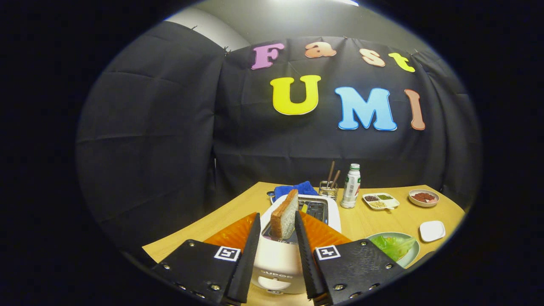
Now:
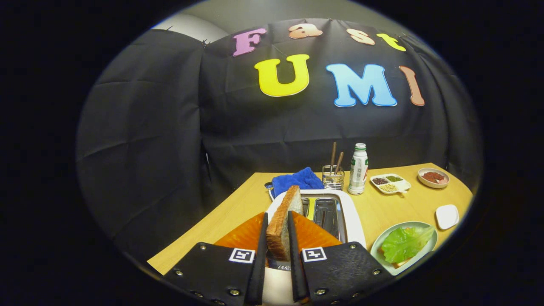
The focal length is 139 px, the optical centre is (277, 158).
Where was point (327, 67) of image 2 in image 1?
[336, 90]
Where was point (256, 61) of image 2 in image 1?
[272, 77]
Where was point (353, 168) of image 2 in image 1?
[347, 185]
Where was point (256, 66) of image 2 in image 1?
[271, 82]
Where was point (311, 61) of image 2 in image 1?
[322, 83]
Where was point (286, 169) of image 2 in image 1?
[287, 181]
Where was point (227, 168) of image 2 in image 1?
[232, 175]
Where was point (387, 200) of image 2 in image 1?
[375, 215]
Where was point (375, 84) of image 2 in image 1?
[378, 109]
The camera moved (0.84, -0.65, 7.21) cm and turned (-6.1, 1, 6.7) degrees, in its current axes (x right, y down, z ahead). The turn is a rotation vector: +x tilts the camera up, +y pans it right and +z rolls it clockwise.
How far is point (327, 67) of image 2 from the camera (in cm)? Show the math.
Same point in image 1: (336, 90)
Lens distortion: too large to triangulate
Depth by eye ~ 54.1 cm
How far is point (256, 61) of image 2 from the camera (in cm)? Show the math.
Same point in image 1: (272, 77)
Lens distortion: too large to triangulate
Depth by eye ~ 62.6 cm
